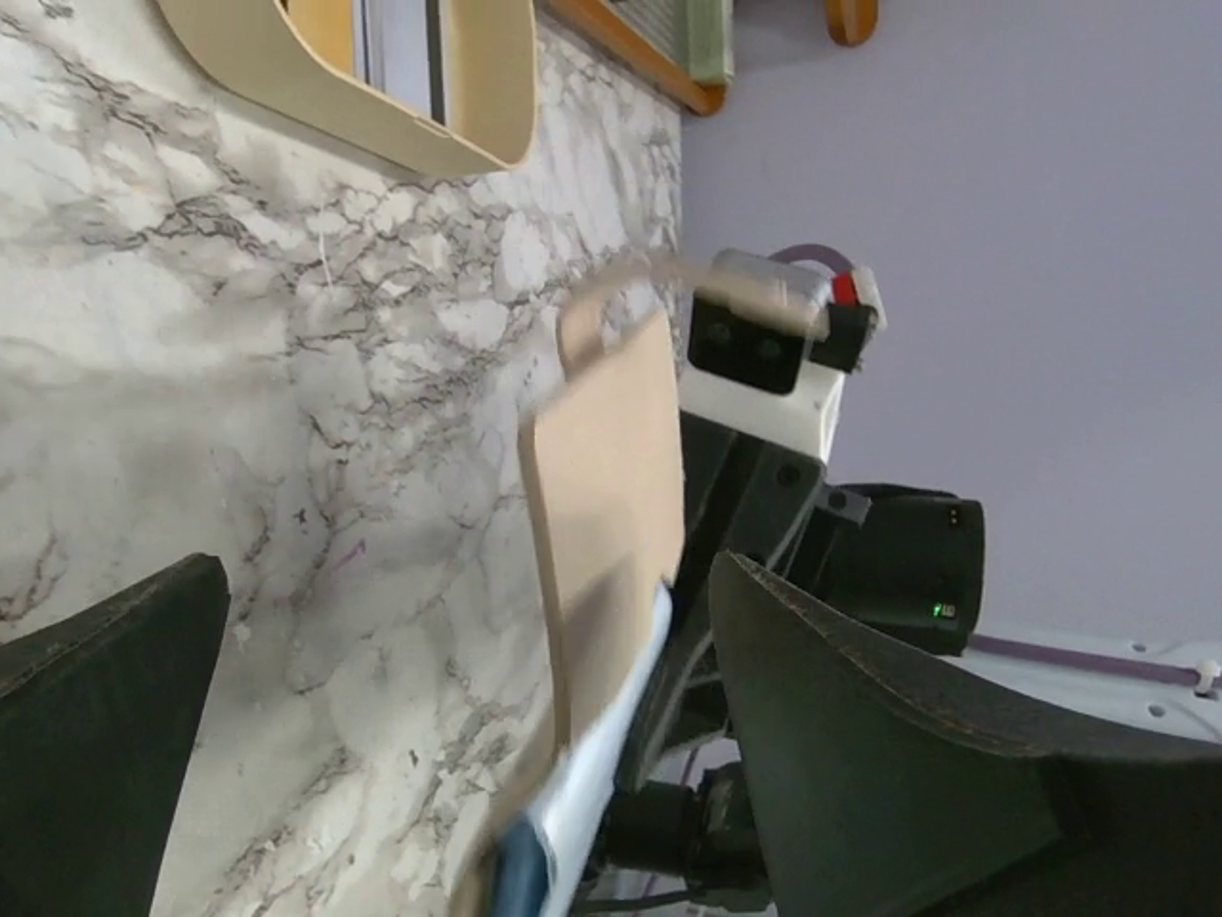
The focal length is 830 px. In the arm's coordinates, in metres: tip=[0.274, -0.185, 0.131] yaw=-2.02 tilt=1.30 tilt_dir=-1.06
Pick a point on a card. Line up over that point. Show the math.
Card: pixel (583, 803)
Going straight down, the gripper lands at: (26, 556)
Error right in the picture ≈ 0.037 m
Error up in the picture ≈ -0.052 m
Picture right, in the arm's axes = (cos(yaw), sin(yaw)) = (cos(-2.02), sin(-2.02)) = (-0.434, -0.901)
Picture up, in the arm's axes = (-sin(yaw), cos(yaw)) = (0.901, -0.434)
Move = error right × picture right + error up × picture up = 0.037 × (-0.434, -0.901) + (-0.052) × (0.901, -0.434) = (-0.063, -0.011) m
New position = tip + move = (0.274, -0.185) + (-0.063, -0.011) = (0.211, -0.196) m
Distance to move = √((-0.063)² + (-0.011)²) = 0.064 m
Lined up to begin with (within 0.02 m)? 0.064 ≥ 0.02, so no
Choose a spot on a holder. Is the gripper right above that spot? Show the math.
Holder: pixel (613, 499)
Going straight down, the gripper lands at: (26, 556)
Error right in the picture ≈ 0.033 m
Error up in the picture ≈ 0.012 m
Picture right, in the arm's axes = (cos(yaw), sin(yaw)) = (cos(-2.02), sin(-2.02)) = (-0.434, -0.901)
Picture up, in the arm's axes = (-sin(yaw), cos(yaw)) = (0.901, -0.434)
Move = error right × picture right + error up × picture up = 0.033 × (-0.434, -0.901) + 0.012 × (0.901, -0.434) = (-0.004, -0.035) m
New position = tip + move = (0.274, -0.185) + (-0.004, -0.035) = (0.270, -0.220) m
Distance to move = √((-0.004)² + (-0.035)²) = 0.035 m
Lined up (within 0.02 m)? 0.035 ≥ 0.02, so no
